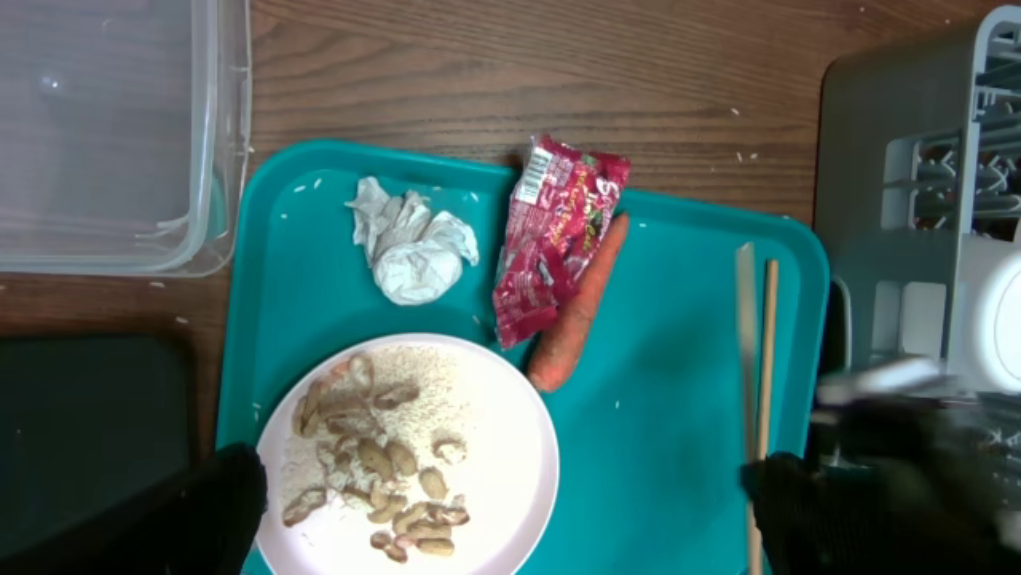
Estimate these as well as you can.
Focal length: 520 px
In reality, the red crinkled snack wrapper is 57 millimetres wide.
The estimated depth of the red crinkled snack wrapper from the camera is 317 millimetres.
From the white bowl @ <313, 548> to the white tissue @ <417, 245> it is 198 millimetres.
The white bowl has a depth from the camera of 317 millimetres.
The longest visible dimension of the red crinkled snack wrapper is 128 millimetres.
